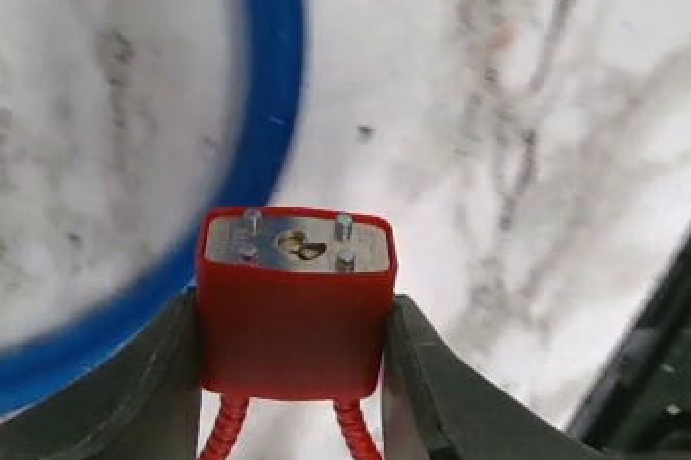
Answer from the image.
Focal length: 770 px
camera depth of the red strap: 140 millimeters
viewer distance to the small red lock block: 122 millimeters
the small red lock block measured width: 32 millimeters
